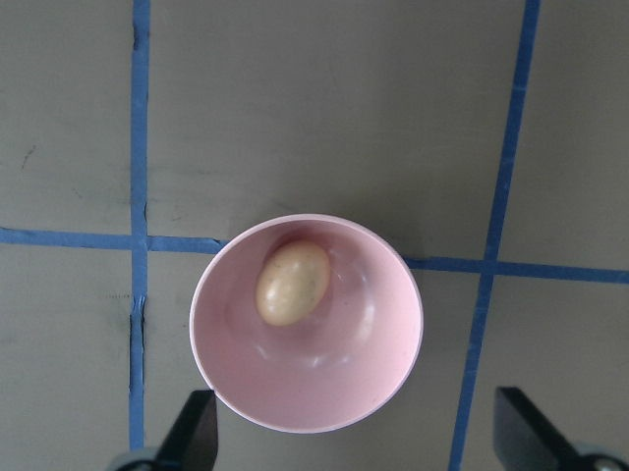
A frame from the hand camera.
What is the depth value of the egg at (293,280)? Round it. 0.28 meters.
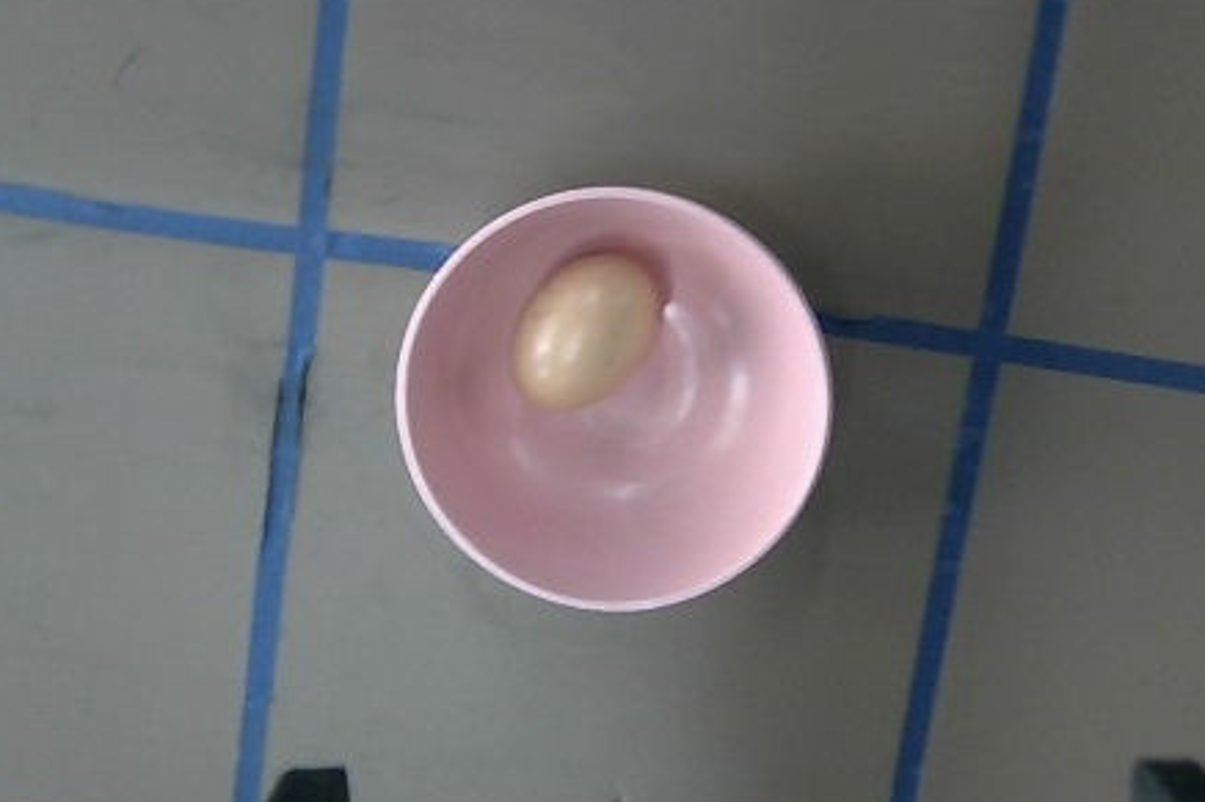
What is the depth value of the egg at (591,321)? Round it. 0.43 meters.
